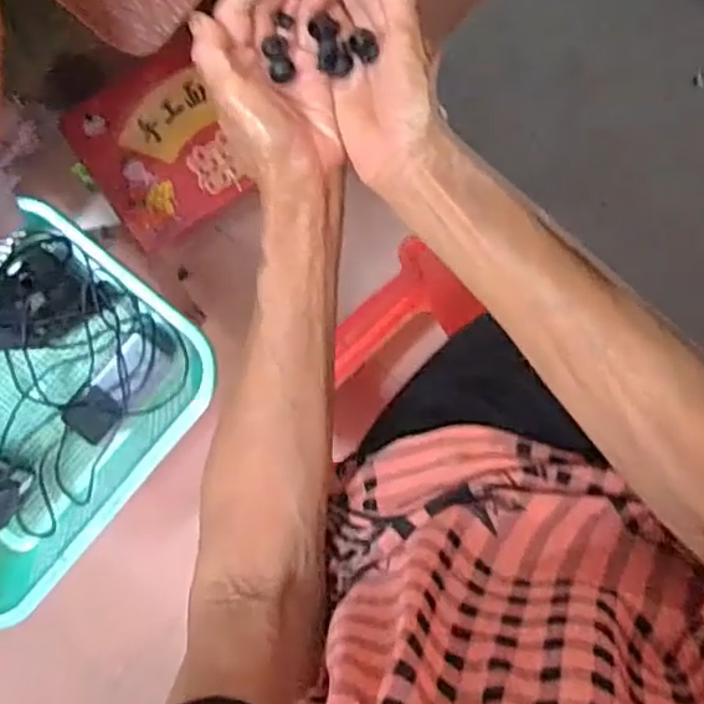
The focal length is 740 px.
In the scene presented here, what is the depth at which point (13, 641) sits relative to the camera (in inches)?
75.95

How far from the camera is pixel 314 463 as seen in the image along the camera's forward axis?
1.370 feet

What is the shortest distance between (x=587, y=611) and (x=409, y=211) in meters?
0.20

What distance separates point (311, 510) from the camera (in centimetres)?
41.8

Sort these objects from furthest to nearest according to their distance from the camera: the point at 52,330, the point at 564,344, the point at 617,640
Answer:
the point at 52,330, the point at 564,344, the point at 617,640

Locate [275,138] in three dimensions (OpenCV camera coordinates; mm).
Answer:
(-43, -118, 384)

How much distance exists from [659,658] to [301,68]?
0.34 meters

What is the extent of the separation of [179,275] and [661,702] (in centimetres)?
86.2

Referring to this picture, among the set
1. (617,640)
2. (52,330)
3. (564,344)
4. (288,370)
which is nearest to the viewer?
(617,640)

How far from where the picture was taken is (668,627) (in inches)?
14.53

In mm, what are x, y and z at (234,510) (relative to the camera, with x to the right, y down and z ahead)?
(-63, 77, 404)

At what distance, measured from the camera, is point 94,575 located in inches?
78.58

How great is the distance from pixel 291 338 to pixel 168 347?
443mm

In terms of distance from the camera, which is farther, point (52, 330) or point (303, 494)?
point (52, 330)

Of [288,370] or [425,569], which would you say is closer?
[425,569]

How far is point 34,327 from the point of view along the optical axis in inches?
32.42

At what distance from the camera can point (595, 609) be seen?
34.2cm

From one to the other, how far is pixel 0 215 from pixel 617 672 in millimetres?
336

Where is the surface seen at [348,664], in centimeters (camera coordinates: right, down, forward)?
(-0.4, 11.7, 32.1)

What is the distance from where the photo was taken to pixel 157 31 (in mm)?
472

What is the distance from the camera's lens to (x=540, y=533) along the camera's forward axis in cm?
40.6

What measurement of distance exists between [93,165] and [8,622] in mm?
510

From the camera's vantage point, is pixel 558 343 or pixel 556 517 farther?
pixel 556 517
